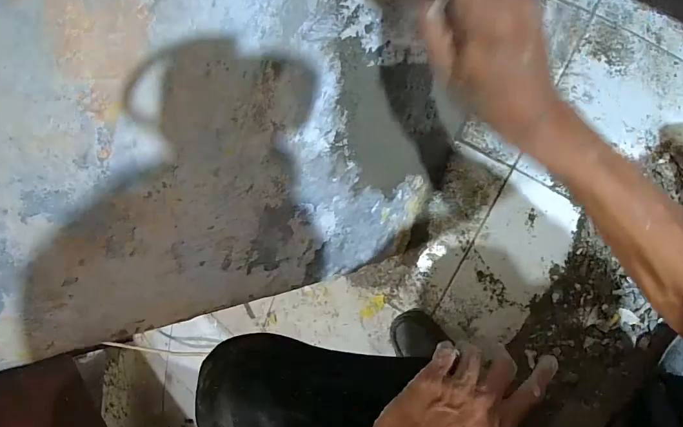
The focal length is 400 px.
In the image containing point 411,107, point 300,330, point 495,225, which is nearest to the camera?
point 411,107

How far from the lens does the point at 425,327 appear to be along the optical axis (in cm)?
62.8

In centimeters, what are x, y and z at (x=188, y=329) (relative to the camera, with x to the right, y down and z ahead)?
(-43.0, 30.0, 99.6)

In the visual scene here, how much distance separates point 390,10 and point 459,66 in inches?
4.39

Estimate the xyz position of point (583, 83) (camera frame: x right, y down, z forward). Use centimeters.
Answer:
(36.0, -21.0, 50.8)

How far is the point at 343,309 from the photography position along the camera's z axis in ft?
2.38

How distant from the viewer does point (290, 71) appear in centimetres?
26.0

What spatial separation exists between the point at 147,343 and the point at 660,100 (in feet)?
4.67

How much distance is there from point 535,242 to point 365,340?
1.154 feet

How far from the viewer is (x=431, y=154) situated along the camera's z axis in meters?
0.62

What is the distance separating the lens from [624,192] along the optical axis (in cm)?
22.5

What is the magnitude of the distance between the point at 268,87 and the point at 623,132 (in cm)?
51.7

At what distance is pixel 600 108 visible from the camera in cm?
49.5

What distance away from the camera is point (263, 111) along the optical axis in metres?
0.26

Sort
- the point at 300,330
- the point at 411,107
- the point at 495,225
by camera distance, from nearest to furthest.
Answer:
the point at 411,107, the point at 495,225, the point at 300,330

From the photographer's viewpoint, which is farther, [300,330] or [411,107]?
[300,330]

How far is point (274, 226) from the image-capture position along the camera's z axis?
0.34 metres

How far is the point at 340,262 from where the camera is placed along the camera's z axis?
473 millimetres

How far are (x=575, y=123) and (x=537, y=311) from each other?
0.41 meters

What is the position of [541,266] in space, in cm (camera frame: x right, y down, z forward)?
(30.0, 8.0, 54.4)

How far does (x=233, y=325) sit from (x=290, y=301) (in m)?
0.20

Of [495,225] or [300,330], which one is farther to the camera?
[300,330]
